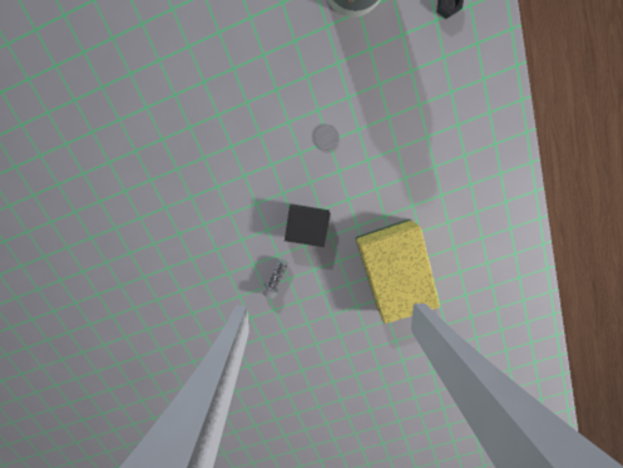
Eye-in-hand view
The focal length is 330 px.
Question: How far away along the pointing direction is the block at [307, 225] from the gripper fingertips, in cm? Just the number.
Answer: 18.9

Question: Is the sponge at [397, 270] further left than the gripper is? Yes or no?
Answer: no

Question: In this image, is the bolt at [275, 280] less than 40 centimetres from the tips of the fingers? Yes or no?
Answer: yes

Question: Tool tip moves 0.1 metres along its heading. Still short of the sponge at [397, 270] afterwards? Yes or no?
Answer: yes

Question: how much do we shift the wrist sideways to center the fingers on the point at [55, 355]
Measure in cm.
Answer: 32.4 to the left

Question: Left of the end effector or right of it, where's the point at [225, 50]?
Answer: left

